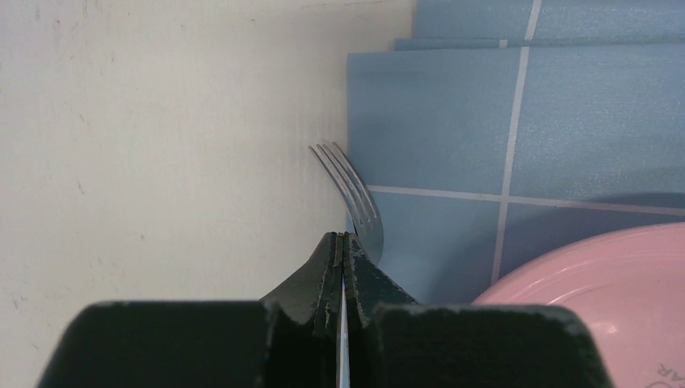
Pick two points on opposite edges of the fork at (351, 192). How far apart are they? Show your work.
Real size: about 6.0 cm
Endpoints: (325, 143), (382, 250)
Apparent size = sqrt((382 - 325)^2 + (250 - 143)^2) = 121 px
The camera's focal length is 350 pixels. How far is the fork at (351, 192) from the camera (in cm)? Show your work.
Distance from the camera = focal length * real size / apparent size = 350 * 6.0 / 121 = 17.4 cm
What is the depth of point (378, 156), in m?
0.17
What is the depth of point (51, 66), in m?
0.21
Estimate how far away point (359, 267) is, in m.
0.10
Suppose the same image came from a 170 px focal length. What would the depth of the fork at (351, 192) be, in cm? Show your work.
Distance from the camera = focal length * real size / apparent size = 170 * 6.0 / 121 = 8.4 cm
